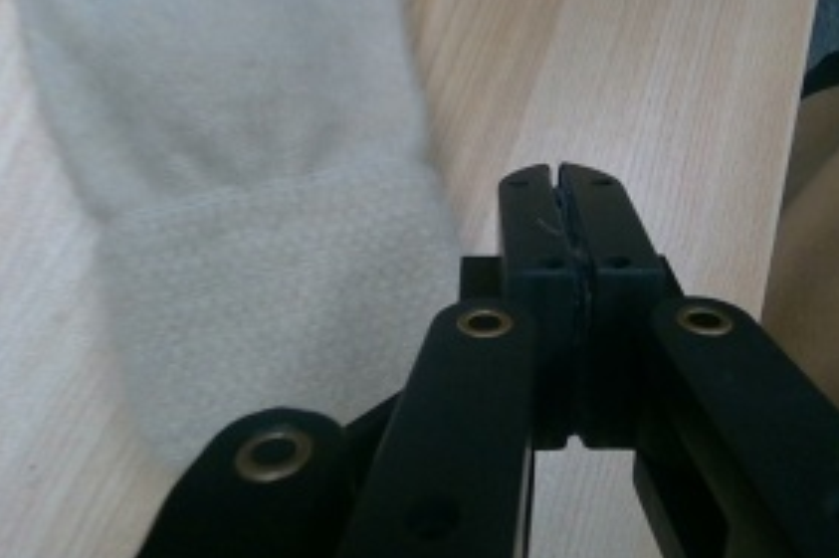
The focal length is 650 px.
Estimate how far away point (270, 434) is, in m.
0.06
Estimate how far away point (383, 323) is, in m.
0.14
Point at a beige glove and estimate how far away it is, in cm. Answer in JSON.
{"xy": [210, 1], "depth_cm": 14.4}
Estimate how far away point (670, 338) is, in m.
0.07
